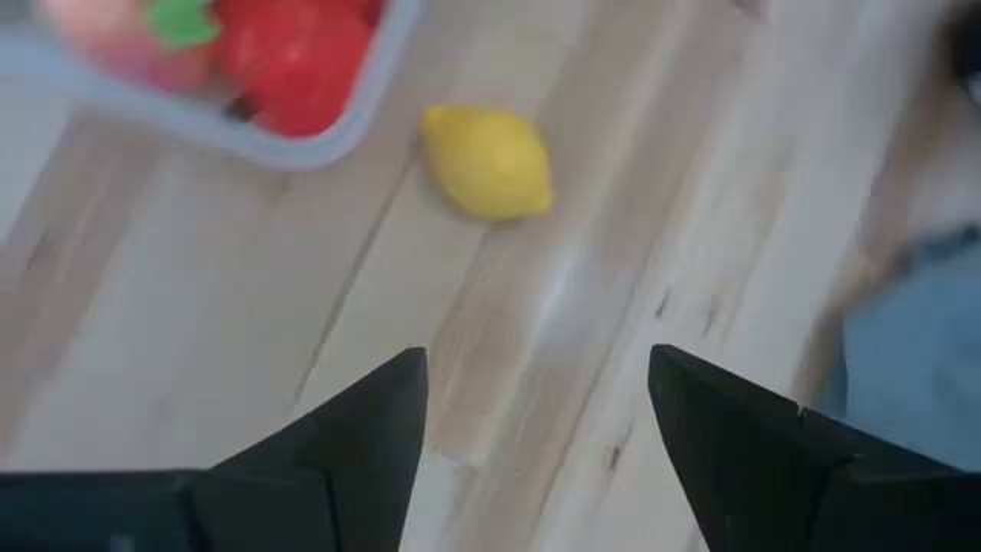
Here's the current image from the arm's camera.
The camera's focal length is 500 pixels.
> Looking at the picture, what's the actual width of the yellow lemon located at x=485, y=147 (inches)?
1.8
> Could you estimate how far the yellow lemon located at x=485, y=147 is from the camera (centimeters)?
19.3
